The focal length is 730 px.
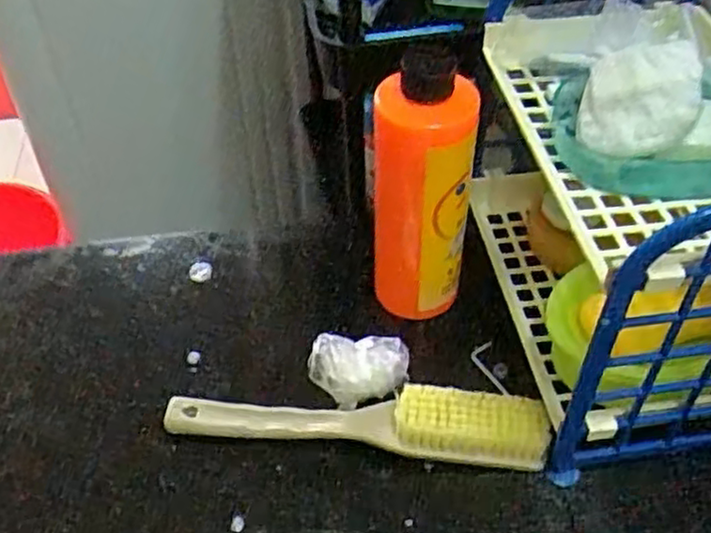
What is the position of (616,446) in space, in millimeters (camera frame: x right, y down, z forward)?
(147, 101, 412)

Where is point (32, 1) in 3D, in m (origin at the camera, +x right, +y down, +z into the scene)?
(-0.390, -0.320, 0.885)

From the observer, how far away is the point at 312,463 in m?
0.435

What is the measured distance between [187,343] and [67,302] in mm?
103

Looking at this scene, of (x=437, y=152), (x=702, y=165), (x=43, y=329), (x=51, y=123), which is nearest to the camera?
(x=702, y=165)

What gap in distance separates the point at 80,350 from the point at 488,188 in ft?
1.015

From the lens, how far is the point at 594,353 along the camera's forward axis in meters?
0.347

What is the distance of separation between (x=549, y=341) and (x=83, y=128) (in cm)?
87.1

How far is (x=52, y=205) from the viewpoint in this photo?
4.040 ft

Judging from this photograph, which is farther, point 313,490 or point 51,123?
point 51,123

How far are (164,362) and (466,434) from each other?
21.3cm

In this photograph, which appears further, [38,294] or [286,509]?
[38,294]

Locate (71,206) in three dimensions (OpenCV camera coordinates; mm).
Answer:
(-482, -101, 1248)

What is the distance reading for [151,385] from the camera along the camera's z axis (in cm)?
48.7

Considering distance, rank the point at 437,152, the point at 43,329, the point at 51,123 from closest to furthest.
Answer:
the point at 437,152
the point at 43,329
the point at 51,123

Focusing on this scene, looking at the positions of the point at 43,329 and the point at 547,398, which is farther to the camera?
the point at 43,329

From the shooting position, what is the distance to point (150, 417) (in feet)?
1.540

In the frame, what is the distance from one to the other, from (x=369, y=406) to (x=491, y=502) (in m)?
0.089

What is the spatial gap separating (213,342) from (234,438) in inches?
3.32

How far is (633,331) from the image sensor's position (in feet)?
1.118

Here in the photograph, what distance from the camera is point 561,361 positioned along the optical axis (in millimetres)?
432

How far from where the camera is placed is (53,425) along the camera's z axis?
1.532 feet

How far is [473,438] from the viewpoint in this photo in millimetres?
417
